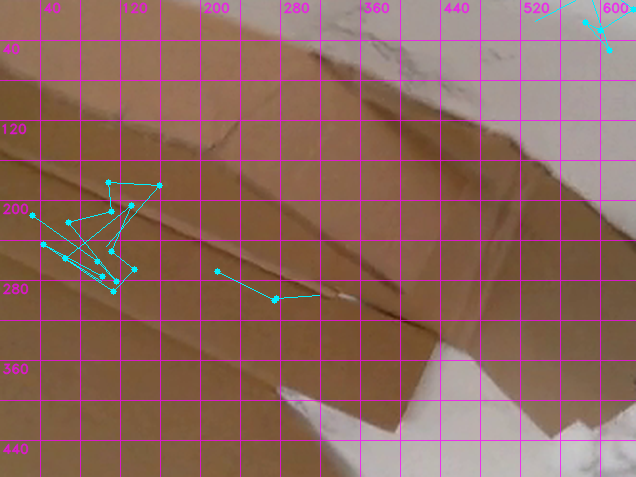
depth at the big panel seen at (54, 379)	12.6 inches
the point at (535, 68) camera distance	14.4 inches
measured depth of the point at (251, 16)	15.5 inches
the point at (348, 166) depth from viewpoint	7.3 inches
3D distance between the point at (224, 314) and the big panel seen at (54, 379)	3.1 inches
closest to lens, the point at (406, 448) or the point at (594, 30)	the point at (406, 448)
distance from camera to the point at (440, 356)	12.3 inches
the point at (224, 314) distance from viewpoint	12.9 inches
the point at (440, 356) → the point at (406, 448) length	1.6 inches
